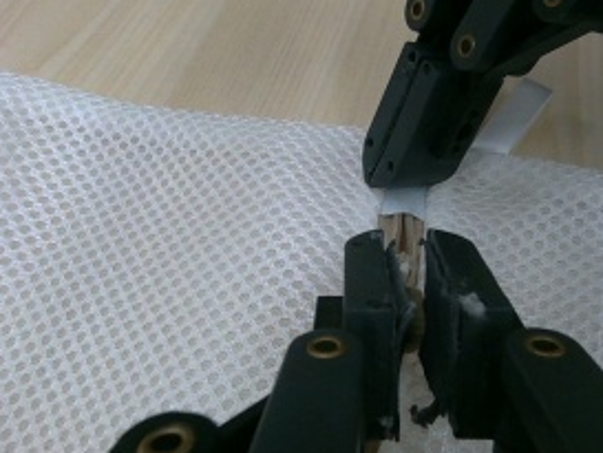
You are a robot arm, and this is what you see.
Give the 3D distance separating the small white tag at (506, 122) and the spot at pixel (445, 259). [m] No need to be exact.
about 0.07 m
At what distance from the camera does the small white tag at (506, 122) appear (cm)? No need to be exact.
about 14 cm
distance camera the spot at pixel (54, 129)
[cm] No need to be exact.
about 17 cm
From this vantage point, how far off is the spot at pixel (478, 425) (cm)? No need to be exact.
about 7 cm
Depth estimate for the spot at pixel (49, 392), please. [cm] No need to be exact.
about 13 cm
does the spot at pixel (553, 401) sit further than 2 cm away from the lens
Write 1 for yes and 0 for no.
1
